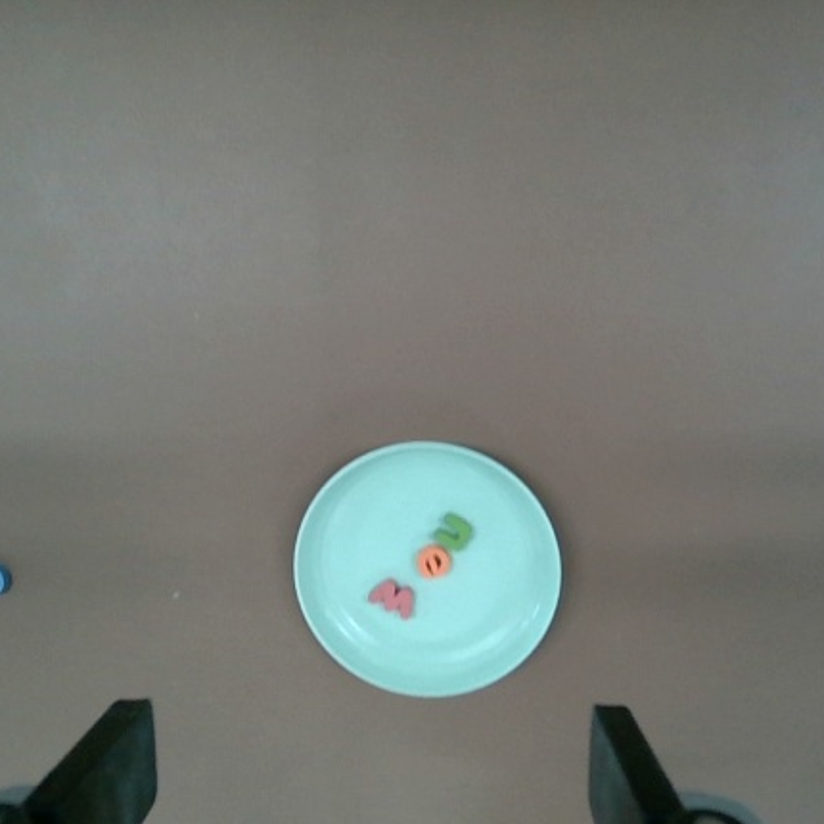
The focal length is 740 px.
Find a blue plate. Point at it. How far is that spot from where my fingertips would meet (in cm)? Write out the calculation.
Where the fingertips would meet: pixel (379, 721), depth ≈ 16.4 cm
Blue plate: pixel (481, 619), depth ≈ 57.5 cm
Ahead = object depth - fingertip depth = 57.5 - 16.4 = 41.1 cm
Right of the fingertips ≈ 5.2 cm
Down from the fingertips ≈ 7.1 cm
Distance = √(ahead² + right² + down²) = √(41.1² + 5.2² + 7.1²) = 42.0 cm
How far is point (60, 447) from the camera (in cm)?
57.9
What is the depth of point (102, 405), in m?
0.57
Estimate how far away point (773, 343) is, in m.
0.52
